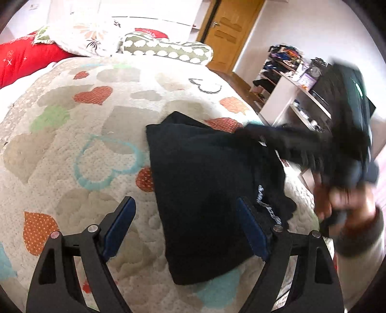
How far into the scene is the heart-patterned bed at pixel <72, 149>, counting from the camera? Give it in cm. approx. 16.6 cm
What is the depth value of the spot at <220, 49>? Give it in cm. approx. 227.7 cm
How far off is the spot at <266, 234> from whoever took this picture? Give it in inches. approx. 2.6 in
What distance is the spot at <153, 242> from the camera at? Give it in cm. approx. 13.2 cm
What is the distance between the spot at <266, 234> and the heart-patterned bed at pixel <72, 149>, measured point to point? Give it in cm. approx. 23.4 cm
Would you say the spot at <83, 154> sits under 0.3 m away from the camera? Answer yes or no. yes
